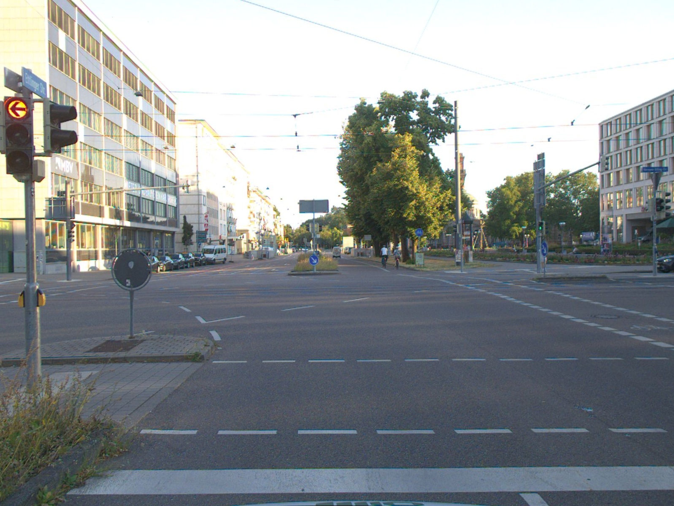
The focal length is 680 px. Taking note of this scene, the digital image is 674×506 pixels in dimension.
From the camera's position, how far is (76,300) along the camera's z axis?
73.7 ft

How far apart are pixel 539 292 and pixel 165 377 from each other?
1542 centimetres

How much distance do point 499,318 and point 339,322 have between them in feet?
12.2

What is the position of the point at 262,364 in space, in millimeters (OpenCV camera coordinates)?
(-1039, 1484, 9509)

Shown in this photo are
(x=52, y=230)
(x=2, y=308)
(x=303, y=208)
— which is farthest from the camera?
(x=52, y=230)

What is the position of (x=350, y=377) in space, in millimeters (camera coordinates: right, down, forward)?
(173, 1492, 8596)

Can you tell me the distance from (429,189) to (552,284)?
35655mm

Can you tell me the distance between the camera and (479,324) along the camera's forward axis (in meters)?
14.3

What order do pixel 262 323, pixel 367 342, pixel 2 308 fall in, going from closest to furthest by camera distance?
pixel 367 342, pixel 262 323, pixel 2 308

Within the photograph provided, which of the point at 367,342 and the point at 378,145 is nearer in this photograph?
the point at 367,342

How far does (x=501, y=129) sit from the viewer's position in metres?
23.5

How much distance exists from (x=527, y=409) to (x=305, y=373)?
302cm

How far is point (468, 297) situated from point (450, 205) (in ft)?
140

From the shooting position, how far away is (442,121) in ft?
223

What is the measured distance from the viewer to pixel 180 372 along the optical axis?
8.76 m

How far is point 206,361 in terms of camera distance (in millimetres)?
9698

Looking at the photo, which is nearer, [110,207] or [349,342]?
[349,342]

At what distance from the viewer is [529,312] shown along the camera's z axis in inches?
647

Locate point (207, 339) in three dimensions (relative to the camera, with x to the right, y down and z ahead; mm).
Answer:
(-2098, 1341, 11055)

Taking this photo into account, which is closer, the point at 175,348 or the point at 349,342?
the point at 175,348

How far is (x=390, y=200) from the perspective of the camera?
60554 mm

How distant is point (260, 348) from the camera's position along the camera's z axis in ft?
36.1

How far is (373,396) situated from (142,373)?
3.28 m
